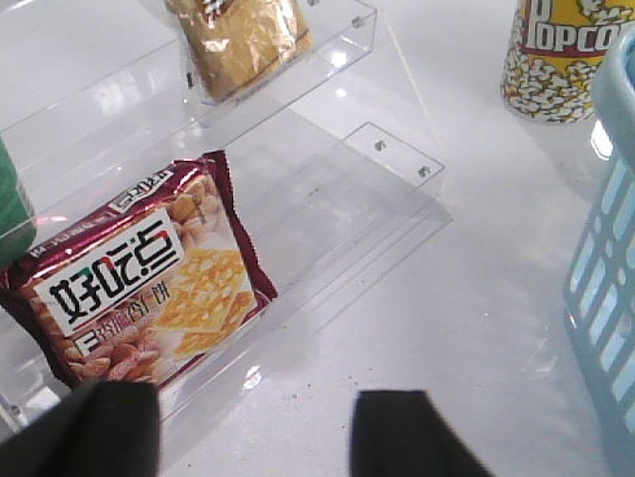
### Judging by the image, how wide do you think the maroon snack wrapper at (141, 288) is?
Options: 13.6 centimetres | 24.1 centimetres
13.6 centimetres

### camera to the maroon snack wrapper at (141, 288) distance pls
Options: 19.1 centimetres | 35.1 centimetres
35.1 centimetres

